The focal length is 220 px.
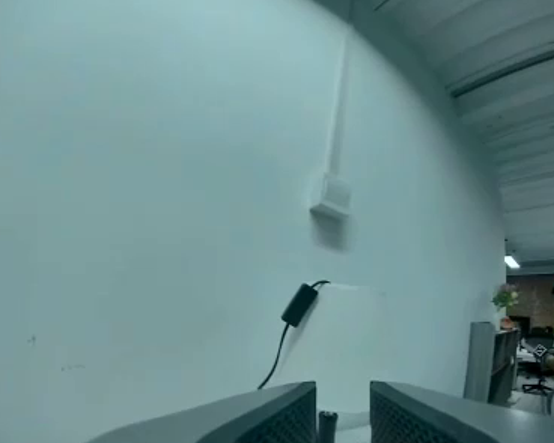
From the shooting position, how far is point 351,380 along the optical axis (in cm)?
22.9

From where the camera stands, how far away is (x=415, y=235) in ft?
2.275

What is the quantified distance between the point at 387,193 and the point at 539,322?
5509mm

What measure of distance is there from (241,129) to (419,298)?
73.3cm

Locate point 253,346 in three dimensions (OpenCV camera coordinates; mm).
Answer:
(-55, 234, 401)

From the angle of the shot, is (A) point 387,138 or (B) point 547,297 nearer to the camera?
(A) point 387,138

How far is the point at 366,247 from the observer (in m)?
0.576

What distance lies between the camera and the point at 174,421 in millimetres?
63

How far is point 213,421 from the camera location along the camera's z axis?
6.4 cm

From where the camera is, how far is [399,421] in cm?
5.5

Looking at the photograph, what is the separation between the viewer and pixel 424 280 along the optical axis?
67.0 centimetres

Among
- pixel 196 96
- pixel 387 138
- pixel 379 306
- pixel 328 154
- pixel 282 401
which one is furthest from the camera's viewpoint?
pixel 387 138

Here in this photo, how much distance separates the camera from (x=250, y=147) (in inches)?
19.71

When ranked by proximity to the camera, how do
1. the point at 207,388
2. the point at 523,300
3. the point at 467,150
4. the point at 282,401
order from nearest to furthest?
the point at 282,401
the point at 207,388
the point at 467,150
the point at 523,300

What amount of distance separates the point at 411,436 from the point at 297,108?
2.118 feet

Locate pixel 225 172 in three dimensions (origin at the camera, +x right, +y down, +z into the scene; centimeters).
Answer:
(-10.1, -9.5, 46.5)

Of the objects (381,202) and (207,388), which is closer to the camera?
(207,388)

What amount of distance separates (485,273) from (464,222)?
45.5cm

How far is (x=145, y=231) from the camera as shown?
1.260 feet

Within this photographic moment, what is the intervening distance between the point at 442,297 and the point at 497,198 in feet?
4.983

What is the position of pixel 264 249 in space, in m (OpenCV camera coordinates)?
(-0.026, 0.054, 0.460)

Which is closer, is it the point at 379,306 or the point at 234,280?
the point at 379,306

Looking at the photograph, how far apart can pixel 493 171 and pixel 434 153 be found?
1.307m
